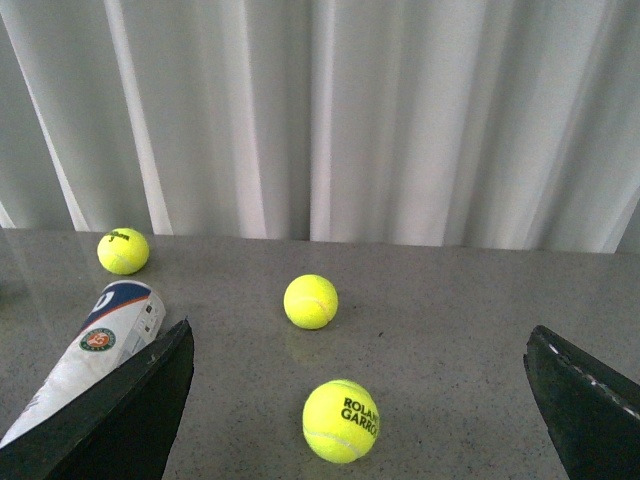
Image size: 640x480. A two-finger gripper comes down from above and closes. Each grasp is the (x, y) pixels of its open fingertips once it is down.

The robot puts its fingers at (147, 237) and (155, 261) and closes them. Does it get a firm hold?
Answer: No

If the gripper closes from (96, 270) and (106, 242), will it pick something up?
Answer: No

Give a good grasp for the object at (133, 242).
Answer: [[92, 256], [152, 247]]

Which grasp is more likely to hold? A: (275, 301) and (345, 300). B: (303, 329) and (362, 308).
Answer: A

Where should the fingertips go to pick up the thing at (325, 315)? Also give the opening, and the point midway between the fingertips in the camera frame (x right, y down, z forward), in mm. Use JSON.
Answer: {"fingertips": [[281, 311], [341, 297]], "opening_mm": 80, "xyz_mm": [-11, 75, 506]}

